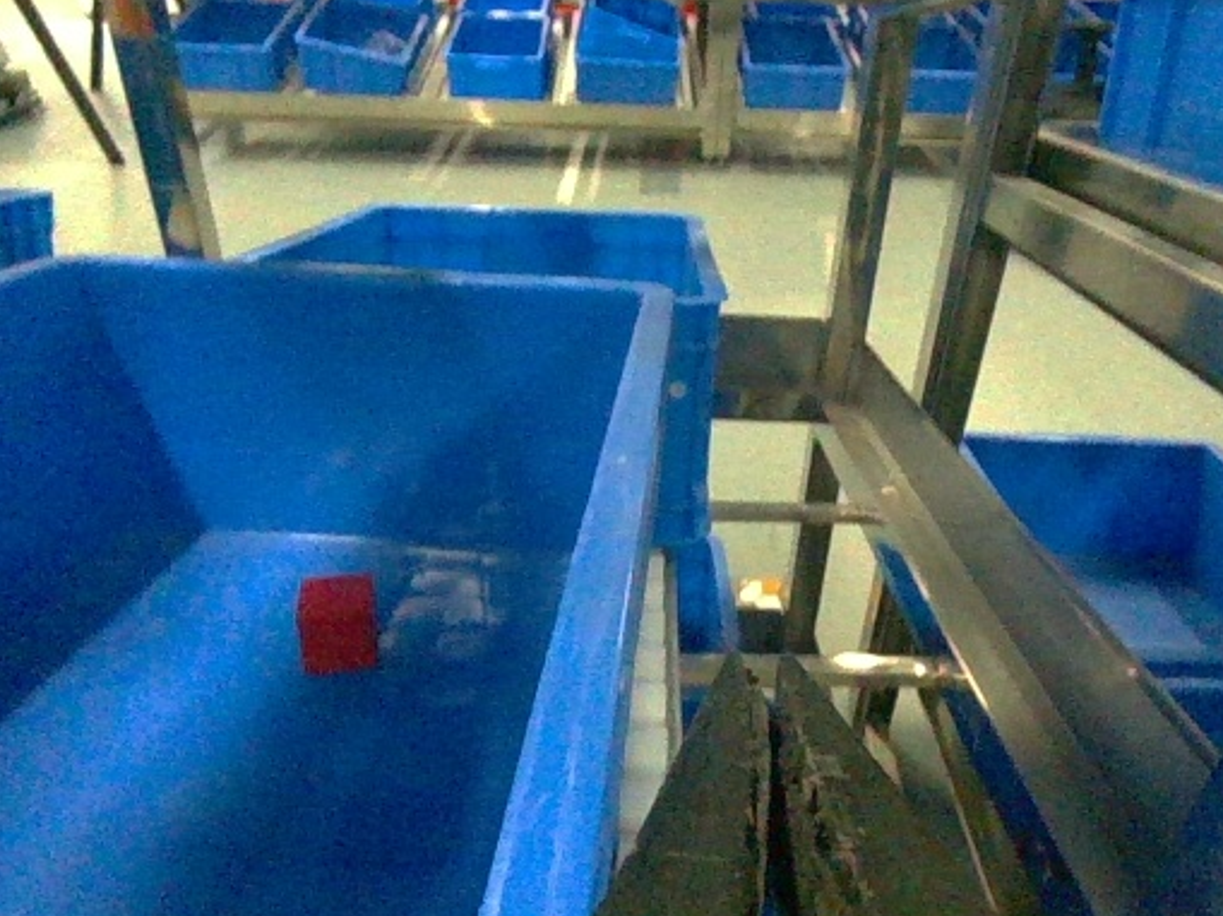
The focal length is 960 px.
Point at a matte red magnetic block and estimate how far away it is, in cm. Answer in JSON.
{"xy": [339, 621], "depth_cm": 46.8}
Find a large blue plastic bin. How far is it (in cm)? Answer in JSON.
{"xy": [152, 821], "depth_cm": 39.1}
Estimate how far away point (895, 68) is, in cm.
85.5
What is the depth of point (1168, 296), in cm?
55.8
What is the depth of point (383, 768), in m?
0.423
